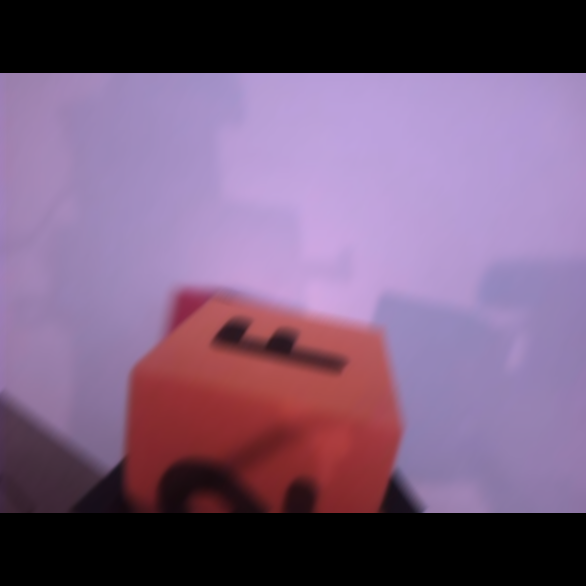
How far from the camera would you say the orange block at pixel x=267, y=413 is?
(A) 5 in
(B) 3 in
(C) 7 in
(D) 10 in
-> B
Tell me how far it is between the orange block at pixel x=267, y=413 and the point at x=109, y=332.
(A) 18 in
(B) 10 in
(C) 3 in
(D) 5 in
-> B
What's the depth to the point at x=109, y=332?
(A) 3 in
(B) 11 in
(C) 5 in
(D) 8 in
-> B
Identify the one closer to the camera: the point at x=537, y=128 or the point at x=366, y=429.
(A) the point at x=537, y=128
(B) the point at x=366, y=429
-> B
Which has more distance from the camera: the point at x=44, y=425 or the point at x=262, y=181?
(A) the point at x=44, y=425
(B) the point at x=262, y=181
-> A
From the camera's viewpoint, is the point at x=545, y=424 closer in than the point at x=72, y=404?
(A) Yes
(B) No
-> A
